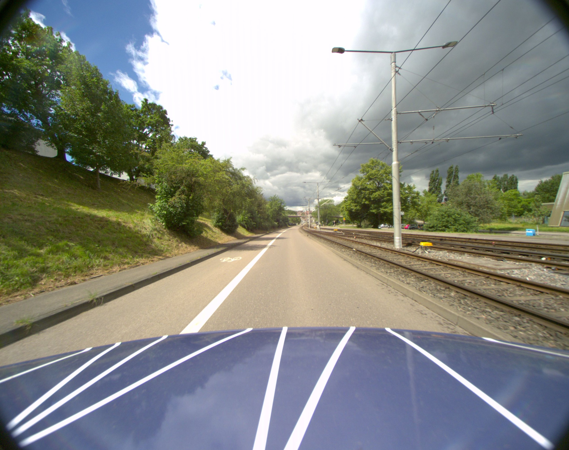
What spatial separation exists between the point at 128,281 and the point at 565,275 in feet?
39.3

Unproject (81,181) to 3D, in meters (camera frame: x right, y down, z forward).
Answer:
(-16.51, -3.74, 16.21)

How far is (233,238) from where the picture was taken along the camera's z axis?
20858 mm

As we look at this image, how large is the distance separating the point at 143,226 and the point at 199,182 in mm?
3821

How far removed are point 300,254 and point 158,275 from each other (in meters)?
6.83

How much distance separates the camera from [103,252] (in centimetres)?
712

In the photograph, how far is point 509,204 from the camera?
38442 millimetres

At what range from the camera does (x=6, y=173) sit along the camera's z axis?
10.8 m

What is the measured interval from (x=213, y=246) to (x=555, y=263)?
1633 centimetres

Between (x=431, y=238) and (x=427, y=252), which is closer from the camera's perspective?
(x=427, y=252)

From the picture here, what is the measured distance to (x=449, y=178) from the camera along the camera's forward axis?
78.2 metres

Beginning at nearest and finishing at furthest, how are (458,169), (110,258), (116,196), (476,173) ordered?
(110,258) < (116,196) < (476,173) < (458,169)

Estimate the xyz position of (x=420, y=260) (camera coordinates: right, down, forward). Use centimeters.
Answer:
(516, 129, 767)

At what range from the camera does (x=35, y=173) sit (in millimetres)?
12766

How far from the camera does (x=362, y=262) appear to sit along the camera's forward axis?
26.3 ft

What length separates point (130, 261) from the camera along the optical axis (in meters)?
7.72

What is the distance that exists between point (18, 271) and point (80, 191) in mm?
12438

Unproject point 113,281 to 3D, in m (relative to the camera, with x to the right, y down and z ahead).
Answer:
(-5.09, 1.59, 5.91)

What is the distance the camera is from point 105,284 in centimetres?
561

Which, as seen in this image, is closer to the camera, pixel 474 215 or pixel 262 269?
pixel 262 269

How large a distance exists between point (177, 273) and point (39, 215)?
217 inches

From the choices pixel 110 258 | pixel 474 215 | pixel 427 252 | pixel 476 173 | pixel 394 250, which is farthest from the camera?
pixel 476 173

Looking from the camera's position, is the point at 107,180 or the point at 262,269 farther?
the point at 107,180
